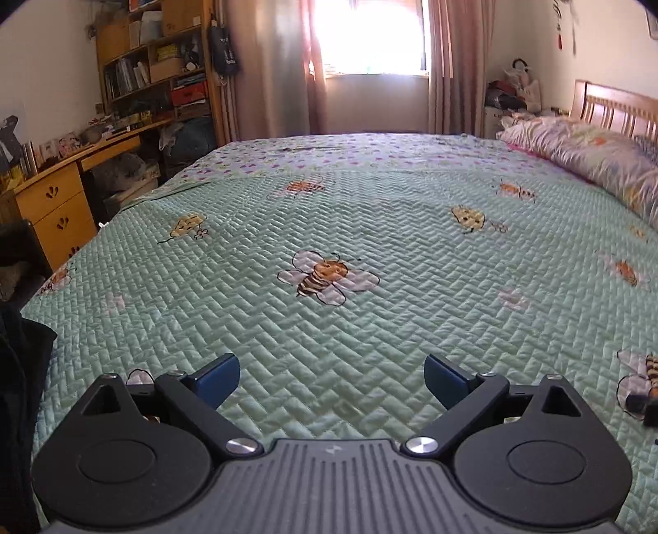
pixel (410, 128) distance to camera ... 2.3 m
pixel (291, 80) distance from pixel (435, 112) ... 1.2 m
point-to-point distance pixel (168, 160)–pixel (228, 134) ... 0.5 m
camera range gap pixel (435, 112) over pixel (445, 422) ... 2.1 m
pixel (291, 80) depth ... 1.9 m
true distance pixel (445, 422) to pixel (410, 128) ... 2.6 m
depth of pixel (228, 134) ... 2.0 m
